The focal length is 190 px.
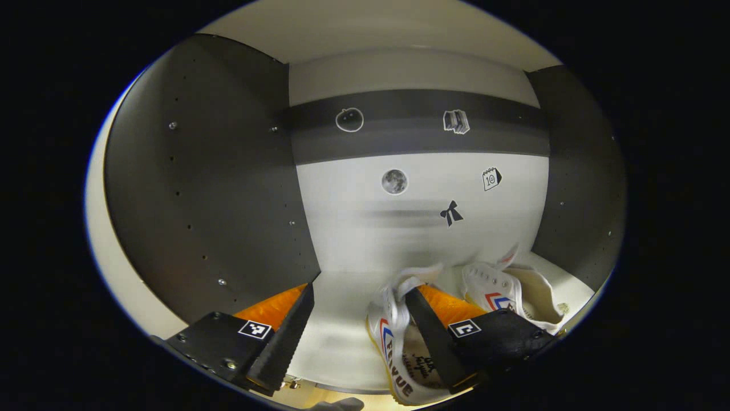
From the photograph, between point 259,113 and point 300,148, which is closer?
point 259,113

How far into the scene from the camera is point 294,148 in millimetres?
262

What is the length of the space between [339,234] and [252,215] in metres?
0.164

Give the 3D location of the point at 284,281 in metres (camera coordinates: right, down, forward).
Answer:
(-0.110, 0.119, 0.221)

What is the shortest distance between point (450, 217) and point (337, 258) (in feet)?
0.723

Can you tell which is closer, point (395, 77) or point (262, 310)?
point (262, 310)

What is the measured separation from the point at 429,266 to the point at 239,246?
30.9cm

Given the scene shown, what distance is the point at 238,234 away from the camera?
0.150 m

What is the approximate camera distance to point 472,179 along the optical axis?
9.55 inches

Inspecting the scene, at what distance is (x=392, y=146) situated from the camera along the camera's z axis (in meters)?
0.244

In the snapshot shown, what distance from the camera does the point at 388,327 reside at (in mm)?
124

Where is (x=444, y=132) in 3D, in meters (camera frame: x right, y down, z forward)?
(0.117, -0.122, 0.224)

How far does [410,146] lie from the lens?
0.786 ft

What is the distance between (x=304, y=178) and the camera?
0.918 ft

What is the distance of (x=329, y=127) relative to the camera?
0.795 feet

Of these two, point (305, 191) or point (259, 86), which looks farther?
point (305, 191)
